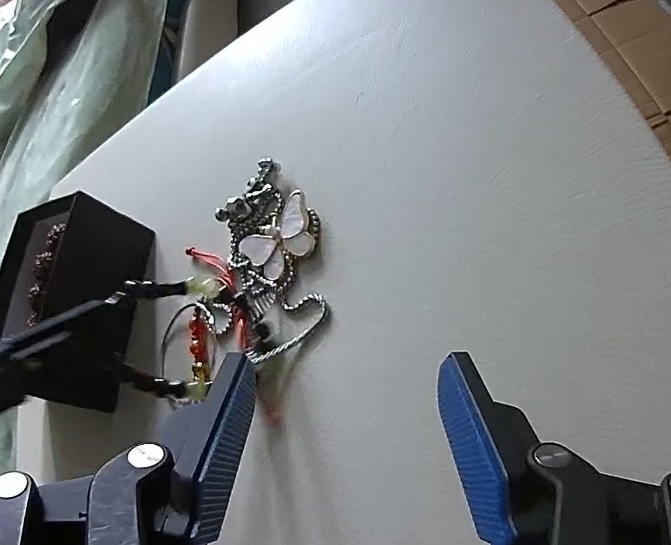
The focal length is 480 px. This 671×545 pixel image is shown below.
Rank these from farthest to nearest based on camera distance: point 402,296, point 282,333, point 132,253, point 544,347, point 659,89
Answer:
point 659,89 > point 132,253 > point 282,333 > point 402,296 > point 544,347

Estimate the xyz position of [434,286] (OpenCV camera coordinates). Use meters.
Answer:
(0.034, 0.005, 0.163)

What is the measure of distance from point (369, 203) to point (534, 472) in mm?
138

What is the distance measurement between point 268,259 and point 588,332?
0.444 ft

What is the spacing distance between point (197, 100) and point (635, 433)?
311mm

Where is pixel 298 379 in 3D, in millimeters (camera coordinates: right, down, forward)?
(-15, 42, 183)

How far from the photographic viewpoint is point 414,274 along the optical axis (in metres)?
0.170

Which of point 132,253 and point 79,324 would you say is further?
point 132,253

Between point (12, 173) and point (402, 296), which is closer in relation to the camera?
point (402, 296)

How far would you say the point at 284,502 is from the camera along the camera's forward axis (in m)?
0.165

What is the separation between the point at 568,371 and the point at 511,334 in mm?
23

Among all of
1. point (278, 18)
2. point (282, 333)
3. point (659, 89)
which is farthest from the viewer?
point (659, 89)

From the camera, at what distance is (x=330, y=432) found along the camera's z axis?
0.166 m

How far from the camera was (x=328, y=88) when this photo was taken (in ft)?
0.758

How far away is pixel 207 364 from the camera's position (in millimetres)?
215

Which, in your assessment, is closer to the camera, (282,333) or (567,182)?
(567,182)

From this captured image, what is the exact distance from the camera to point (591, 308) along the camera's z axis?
0.422ft

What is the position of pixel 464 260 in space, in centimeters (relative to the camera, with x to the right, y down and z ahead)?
(4.4, -0.4, 16.0)

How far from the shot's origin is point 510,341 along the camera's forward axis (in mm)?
141

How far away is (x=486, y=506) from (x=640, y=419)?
0.227 ft

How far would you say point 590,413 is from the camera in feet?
0.390

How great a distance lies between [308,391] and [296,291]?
0.141ft

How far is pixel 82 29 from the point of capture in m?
0.651
